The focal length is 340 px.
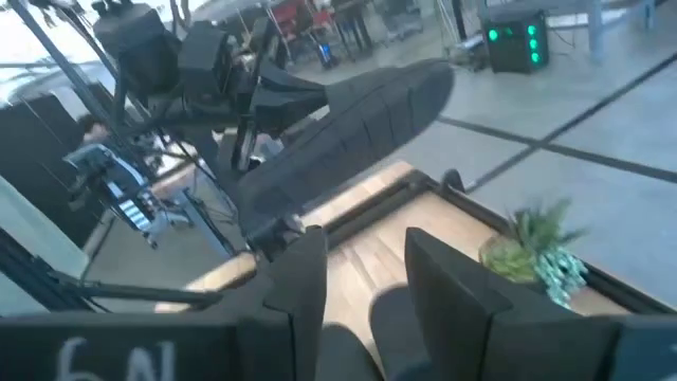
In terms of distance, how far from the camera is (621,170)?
164.0 cm

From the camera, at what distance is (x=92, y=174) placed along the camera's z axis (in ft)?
6.025

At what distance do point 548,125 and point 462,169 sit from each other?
2.094ft

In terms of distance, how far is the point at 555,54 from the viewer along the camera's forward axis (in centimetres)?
302.8

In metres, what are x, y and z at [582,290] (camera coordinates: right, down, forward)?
(0.322, 0.138, 0.447)

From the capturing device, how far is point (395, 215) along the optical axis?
2.483 feet

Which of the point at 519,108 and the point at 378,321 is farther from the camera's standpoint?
the point at 519,108

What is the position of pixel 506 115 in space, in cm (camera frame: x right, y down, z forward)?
(125.0, -54.1, 254.6)

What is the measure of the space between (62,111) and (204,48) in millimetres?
4104

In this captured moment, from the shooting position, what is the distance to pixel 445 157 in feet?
8.015

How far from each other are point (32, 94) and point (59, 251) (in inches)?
59.74

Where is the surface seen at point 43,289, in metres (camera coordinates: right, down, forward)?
(-0.525, 0.180, 0.590)

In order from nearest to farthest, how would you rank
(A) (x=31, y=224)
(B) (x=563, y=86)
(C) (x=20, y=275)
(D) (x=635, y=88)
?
(C) (x=20, y=275)
(D) (x=635, y=88)
(B) (x=563, y=86)
(A) (x=31, y=224)

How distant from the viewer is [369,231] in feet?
2.459

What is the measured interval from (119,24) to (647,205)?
1.894m

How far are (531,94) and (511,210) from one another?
1.385 m

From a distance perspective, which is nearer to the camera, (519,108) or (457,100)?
(519,108)

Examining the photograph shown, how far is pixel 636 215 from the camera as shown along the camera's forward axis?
1411 millimetres

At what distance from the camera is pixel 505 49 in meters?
3.049

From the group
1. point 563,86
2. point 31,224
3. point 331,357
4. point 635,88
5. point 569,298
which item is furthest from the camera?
point 31,224

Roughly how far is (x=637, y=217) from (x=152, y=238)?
3669 millimetres

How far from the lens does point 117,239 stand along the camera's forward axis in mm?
3742

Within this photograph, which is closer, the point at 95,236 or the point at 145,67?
the point at 145,67
